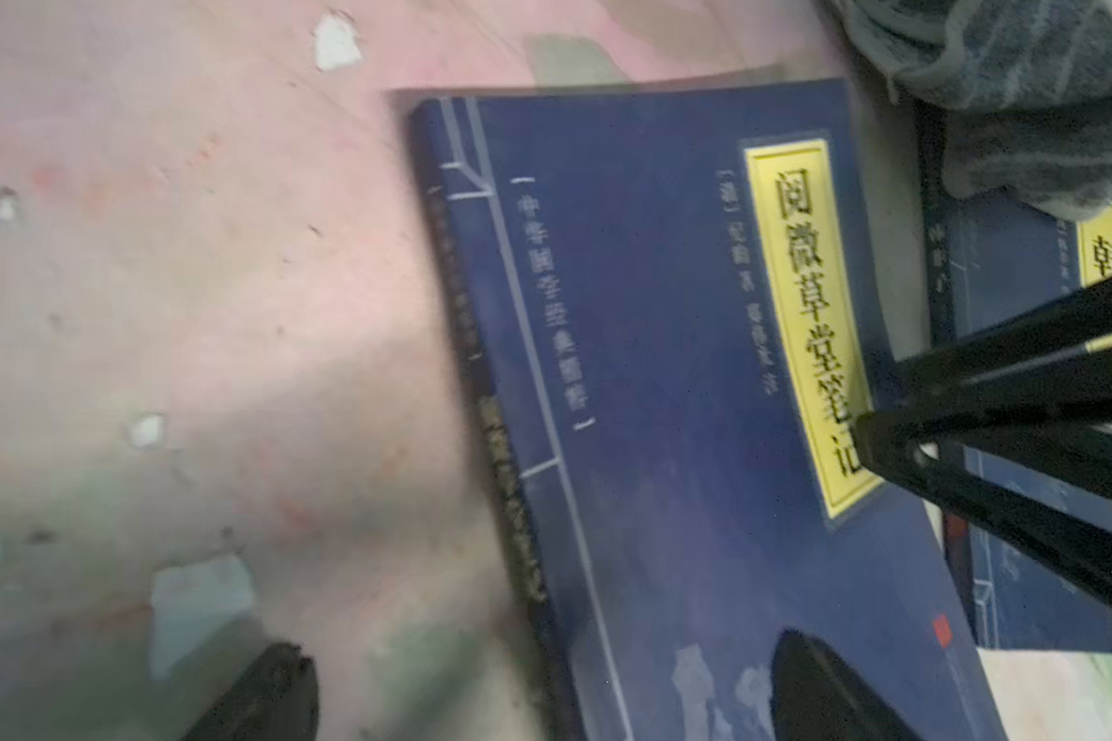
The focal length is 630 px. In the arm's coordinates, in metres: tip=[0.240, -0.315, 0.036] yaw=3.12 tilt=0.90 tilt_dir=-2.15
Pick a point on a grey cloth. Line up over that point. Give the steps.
Grey cloth: pixel (999, 27)
Where the gripper would land: (477, 621)
Error right in the image: about 0.164 m
Error up in the image: about 0.152 m
Image right, in the arm's axes = (cos(yaw), sin(yaw)) = (cos(3.12), sin(3.12)) = (-1.000, 0.022)
Image up, in the arm's axes = (-sin(yaw), cos(yaw)) = (-0.022, -1.000)
Move = error right * image right + error up * image up = 0.164 * (-1.000, 0.022) + 0.152 * (-0.022, -1.000) = (-0.167, -0.148) m
Goal = tip + move = (0.240, -0.315) + (-0.167, -0.148) = (0.073, -0.463) m
Distance to move = sqrt((-0.167)^2 + (-0.148)^2) = 0.223 m
Lined up to begin with (within 0.02 m)? 0.223 >= 0.02, so no
